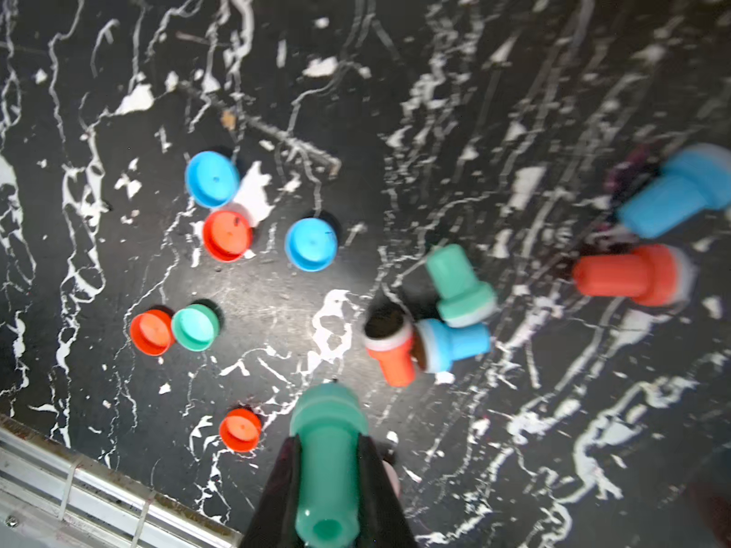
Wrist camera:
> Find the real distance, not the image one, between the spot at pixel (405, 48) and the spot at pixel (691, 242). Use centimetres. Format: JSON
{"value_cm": 16.4}
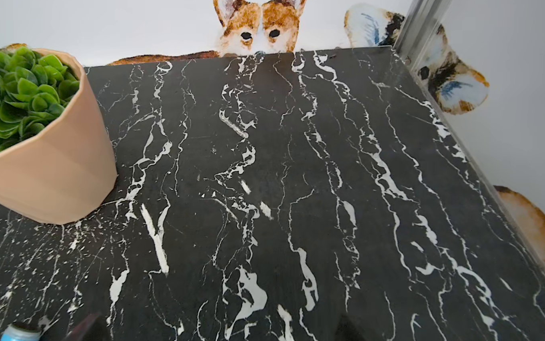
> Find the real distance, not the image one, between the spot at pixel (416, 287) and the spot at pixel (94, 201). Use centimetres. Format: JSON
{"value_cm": 31.9}
